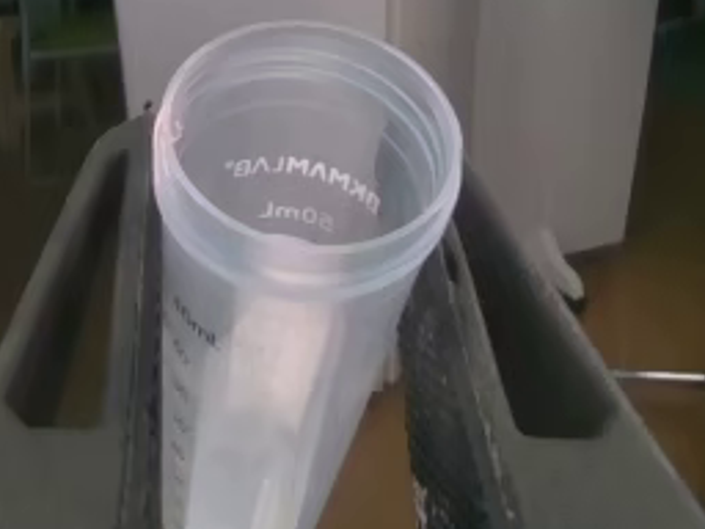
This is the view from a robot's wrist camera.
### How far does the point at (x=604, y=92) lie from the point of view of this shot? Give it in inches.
72.1 in

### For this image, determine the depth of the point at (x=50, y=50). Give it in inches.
89.3 in

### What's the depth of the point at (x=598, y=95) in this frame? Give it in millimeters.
1832 mm

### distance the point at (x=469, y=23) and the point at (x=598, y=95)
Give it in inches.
13.6 in

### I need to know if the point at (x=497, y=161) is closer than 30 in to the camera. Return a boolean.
false

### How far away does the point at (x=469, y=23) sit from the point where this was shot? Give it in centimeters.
163.7 cm

